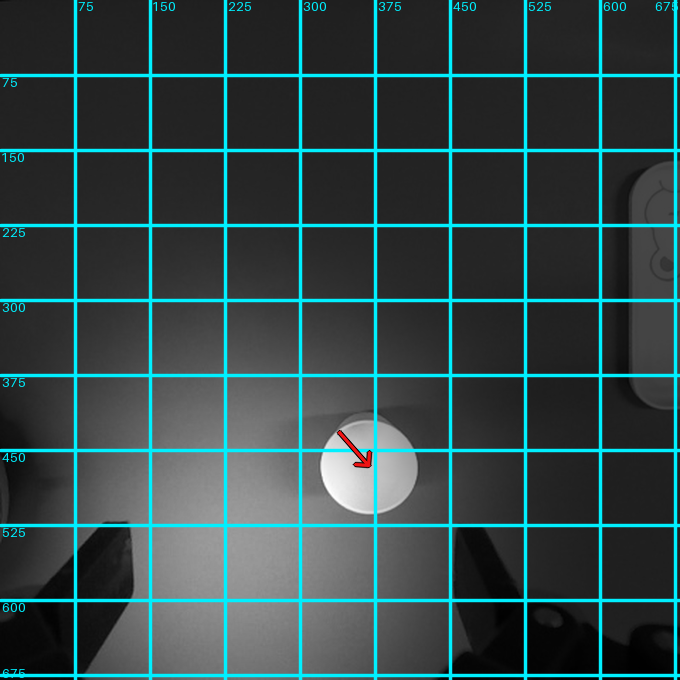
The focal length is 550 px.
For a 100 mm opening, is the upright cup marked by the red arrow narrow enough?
yep
